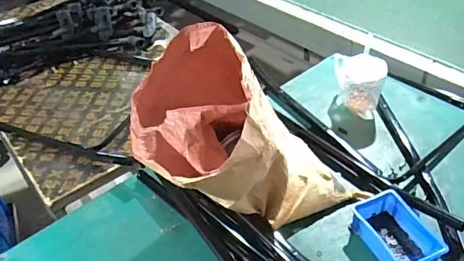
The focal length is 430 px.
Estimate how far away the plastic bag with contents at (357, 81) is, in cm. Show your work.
Edge pixels: (364, 53), (365, 118)
True size ≈ 15.4 cm
Size in the image = √((365 − 364)² + (118 − 53)²) = 65 px
Depth = focal length × true size / size in the image = 430 × 15.4 / 65 = 101.9 cm
